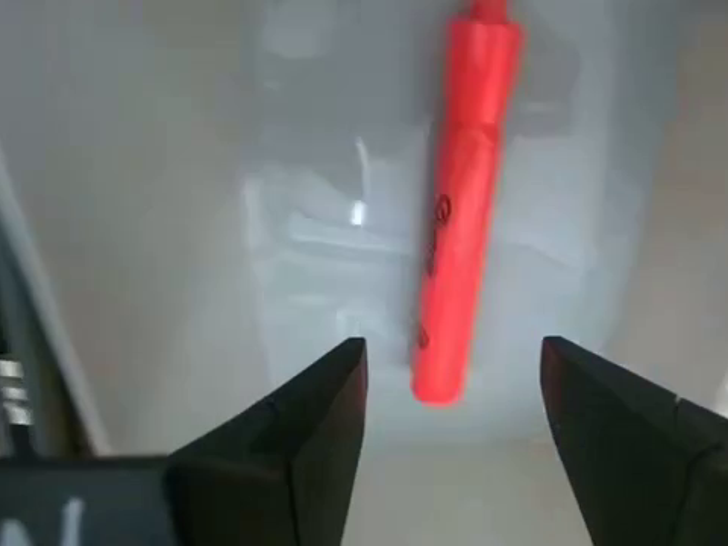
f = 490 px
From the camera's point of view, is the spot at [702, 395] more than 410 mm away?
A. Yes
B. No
B
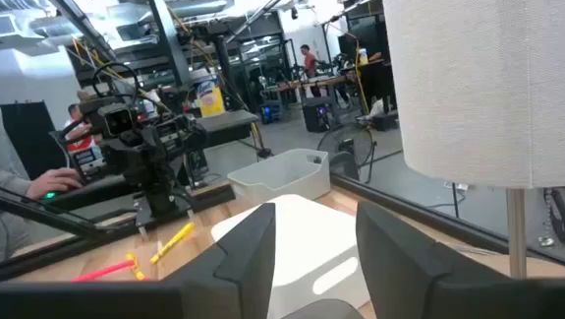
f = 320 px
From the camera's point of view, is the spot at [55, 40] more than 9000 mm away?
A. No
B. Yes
A
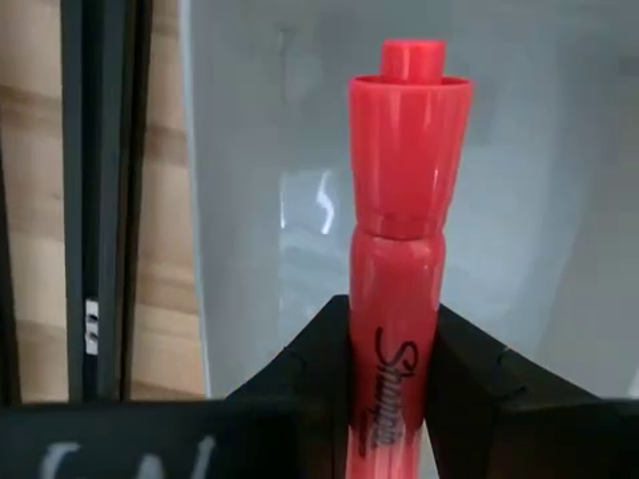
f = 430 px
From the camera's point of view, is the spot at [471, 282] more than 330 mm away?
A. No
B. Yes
A
